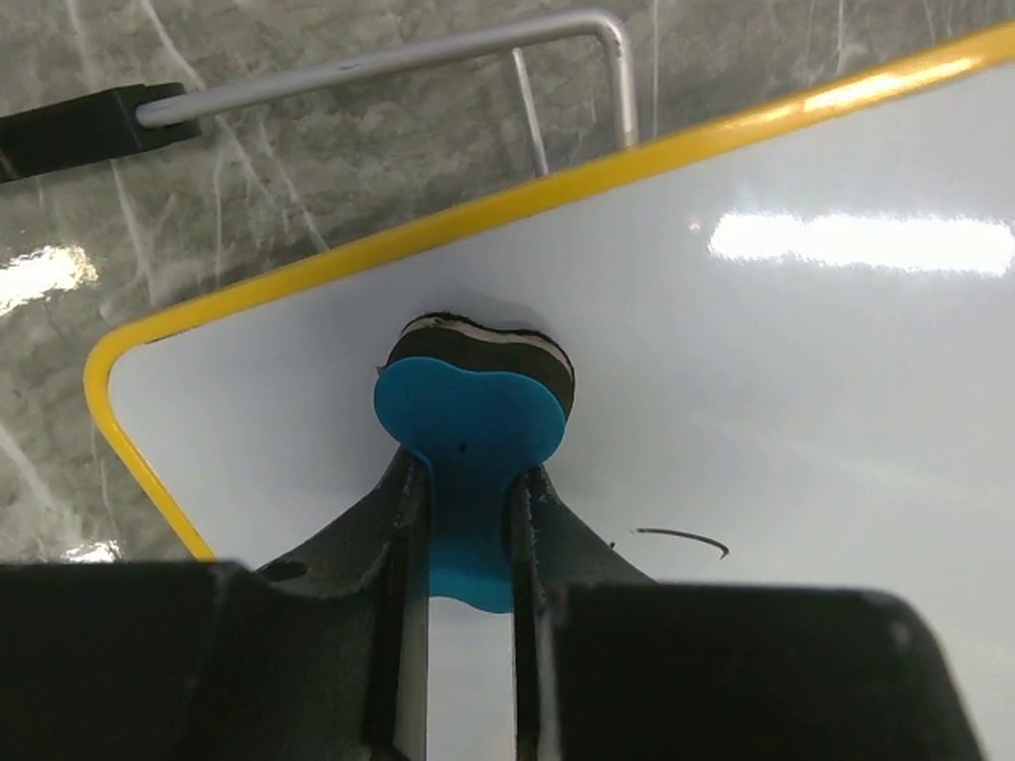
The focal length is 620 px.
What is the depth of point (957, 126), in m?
0.120
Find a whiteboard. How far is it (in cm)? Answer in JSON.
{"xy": [793, 398], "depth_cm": 15.1}
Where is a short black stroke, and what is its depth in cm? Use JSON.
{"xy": [706, 539], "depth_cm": 17.1}
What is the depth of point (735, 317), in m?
0.141
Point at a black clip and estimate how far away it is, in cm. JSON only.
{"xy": [72, 133], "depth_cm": 15.6}
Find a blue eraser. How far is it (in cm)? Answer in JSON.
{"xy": [471, 416], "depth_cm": 12.0}
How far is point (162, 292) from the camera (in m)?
0.184
